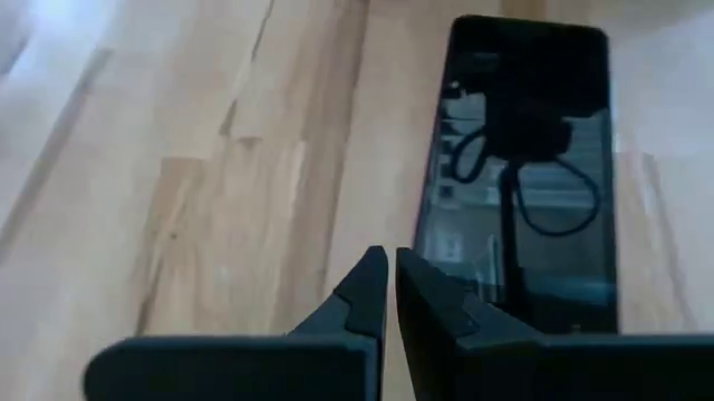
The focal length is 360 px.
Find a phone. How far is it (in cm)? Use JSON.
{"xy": [517, 224], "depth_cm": 13.8}
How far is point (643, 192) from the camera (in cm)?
14.3
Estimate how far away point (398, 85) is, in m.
0.174
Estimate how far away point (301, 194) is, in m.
0.157
